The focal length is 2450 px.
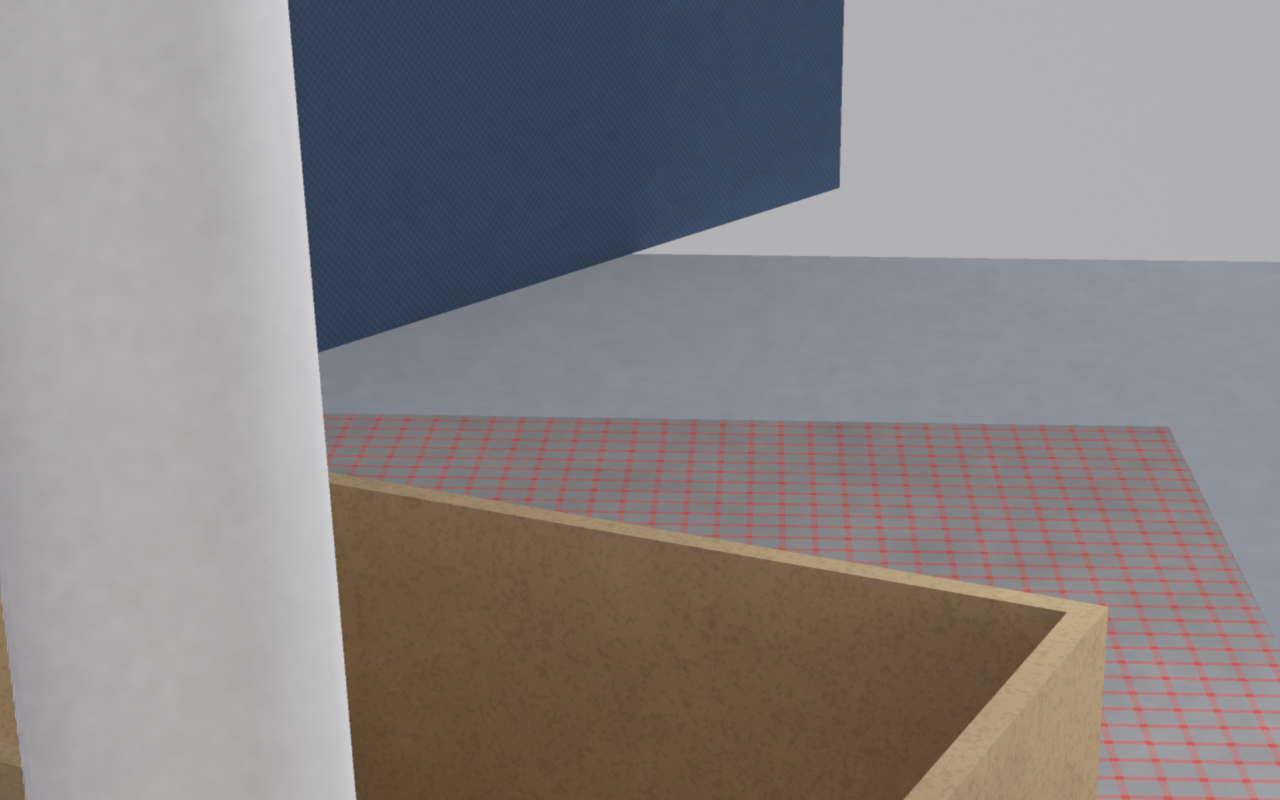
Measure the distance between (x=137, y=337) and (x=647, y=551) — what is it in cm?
50.9

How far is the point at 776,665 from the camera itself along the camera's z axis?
1013 millimetres

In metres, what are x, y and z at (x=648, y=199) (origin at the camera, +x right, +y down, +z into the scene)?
(0.019, -0.443, 5.423)

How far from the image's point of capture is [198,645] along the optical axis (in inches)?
21.87

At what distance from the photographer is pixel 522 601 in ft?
3.48

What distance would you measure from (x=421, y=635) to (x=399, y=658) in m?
0.02

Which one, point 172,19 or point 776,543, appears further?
point 776,543

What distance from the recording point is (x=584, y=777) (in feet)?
3.52

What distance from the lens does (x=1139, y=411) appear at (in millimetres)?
4312

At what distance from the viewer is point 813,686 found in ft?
3.31

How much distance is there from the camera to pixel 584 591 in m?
1.05

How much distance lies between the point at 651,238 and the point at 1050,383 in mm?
1266

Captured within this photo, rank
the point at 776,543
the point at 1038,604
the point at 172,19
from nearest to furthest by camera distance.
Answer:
the point at 172,19 → the point at 1038,604 → the point at 776,543

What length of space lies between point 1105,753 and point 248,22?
79.4cm

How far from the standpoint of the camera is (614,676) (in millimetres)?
1051

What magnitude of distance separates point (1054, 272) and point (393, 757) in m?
4.28

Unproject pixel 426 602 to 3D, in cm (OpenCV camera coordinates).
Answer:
(-9.4, 9.0, 108.6)

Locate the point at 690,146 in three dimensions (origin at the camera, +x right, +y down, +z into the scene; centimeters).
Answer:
(11.3, -57.0, 551.5)

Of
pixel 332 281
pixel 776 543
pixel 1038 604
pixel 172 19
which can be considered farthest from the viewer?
pixel 332 281

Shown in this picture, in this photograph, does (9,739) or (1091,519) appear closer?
(9,739)

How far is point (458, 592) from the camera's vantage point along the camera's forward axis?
1.08 meters

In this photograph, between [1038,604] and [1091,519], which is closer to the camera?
[1038,604]

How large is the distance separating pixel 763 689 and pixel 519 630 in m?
0.12
